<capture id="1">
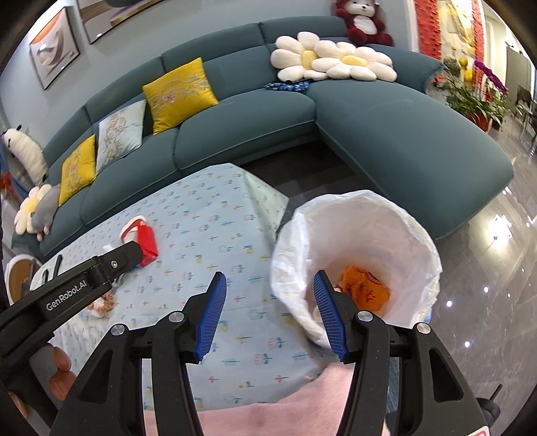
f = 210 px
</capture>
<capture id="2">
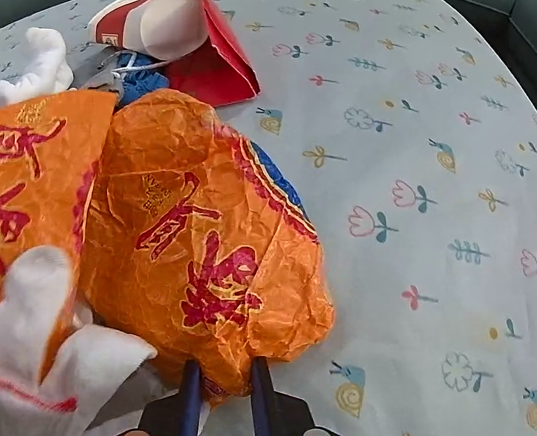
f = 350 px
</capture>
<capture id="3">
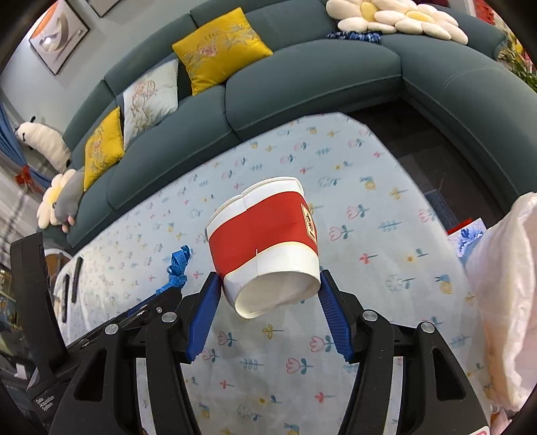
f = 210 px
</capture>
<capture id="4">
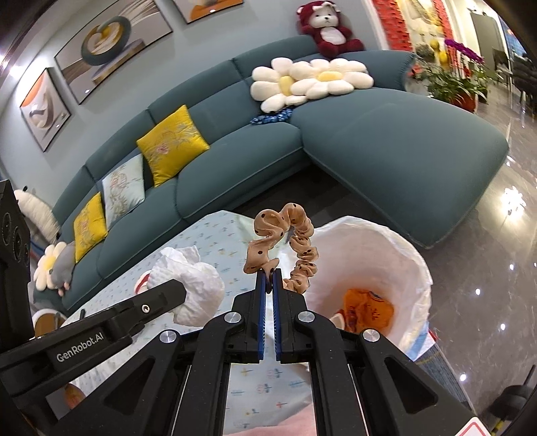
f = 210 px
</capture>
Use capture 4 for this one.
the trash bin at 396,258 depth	31 centimeters
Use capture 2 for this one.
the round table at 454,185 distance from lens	17 centimeters
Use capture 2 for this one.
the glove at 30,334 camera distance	9 centimeters
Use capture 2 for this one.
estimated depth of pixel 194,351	11 centimeters
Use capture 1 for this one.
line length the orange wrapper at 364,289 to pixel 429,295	21 centimeters
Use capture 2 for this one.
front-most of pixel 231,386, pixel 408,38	pixel 231,386
